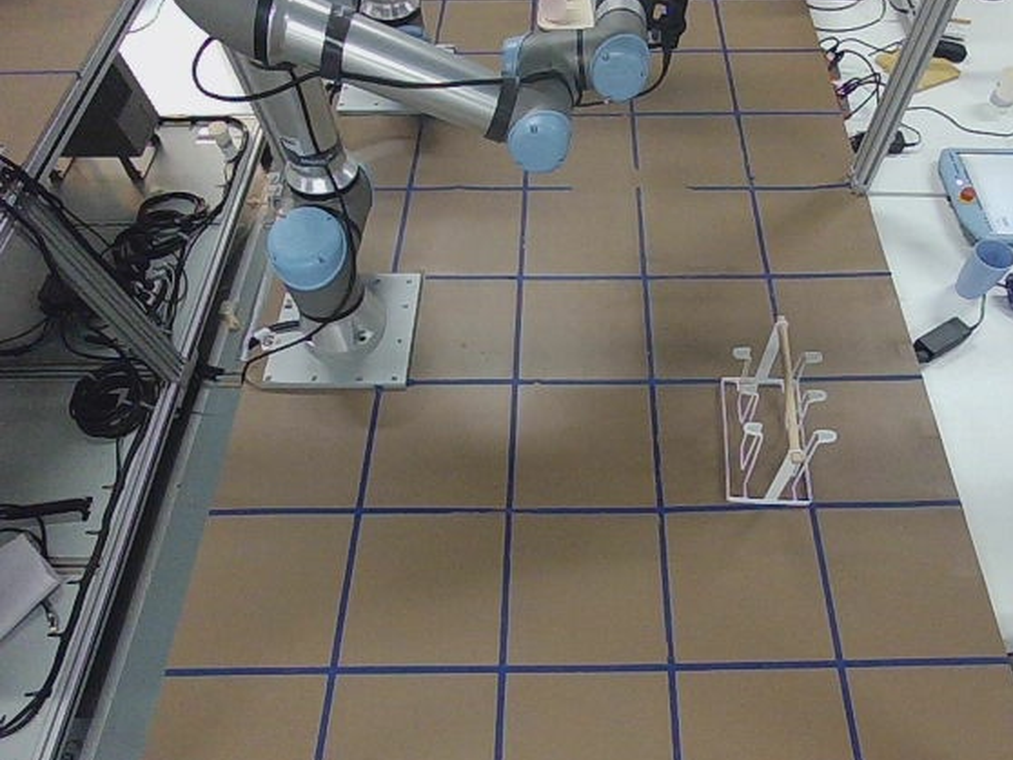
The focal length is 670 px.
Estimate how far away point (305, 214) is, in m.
1.044
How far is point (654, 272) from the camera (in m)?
1.301
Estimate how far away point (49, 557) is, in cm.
167.9
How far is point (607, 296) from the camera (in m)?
1.273
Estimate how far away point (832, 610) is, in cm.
97.8
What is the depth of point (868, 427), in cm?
112.7
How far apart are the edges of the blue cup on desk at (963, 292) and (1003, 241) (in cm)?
12.2
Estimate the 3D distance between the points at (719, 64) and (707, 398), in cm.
95.7
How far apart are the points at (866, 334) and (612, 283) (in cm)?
47.8
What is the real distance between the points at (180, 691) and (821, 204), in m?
1.418
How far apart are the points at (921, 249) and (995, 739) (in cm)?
97.2
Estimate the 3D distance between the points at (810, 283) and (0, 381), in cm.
224.2
